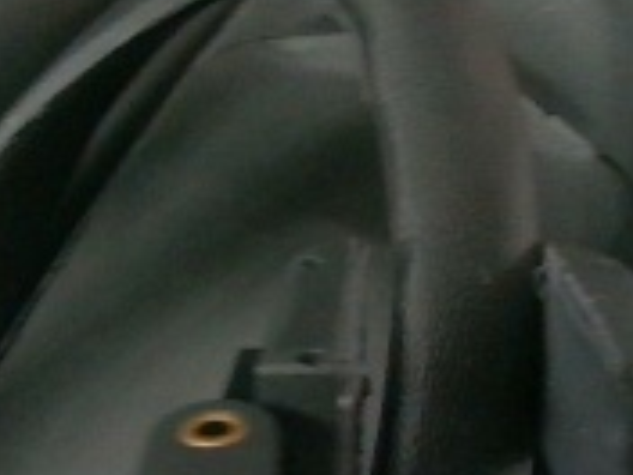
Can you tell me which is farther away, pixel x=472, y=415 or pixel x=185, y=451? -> Pixel x=472, y=415
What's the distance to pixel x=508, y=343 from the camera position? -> 9.4 cm
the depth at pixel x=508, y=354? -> 9.4 cm
